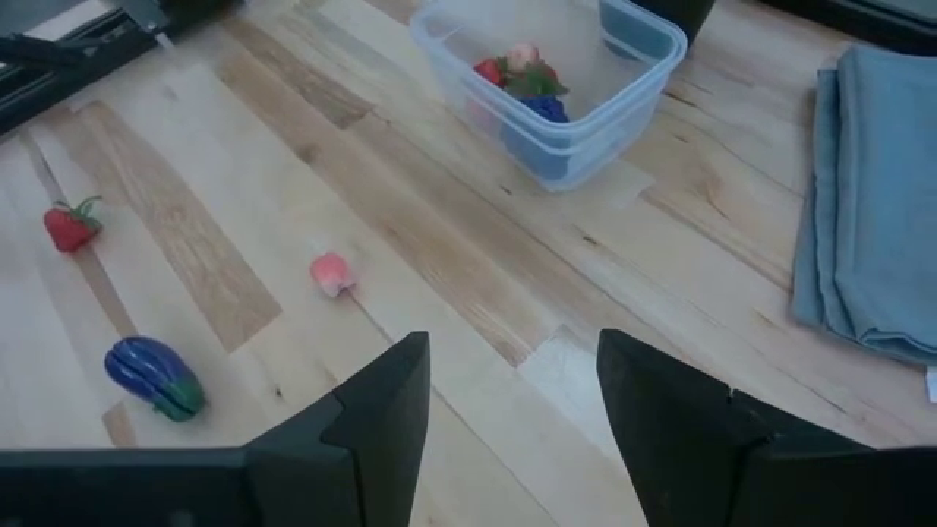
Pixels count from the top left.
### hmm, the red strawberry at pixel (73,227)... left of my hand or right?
left

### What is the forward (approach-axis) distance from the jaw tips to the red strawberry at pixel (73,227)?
roughly 27.0 cm

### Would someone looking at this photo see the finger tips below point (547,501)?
no

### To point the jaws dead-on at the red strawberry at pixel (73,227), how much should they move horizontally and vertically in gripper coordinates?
left: 33.0 cm, then down: 4.9 cm

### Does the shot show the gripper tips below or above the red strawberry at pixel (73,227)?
below

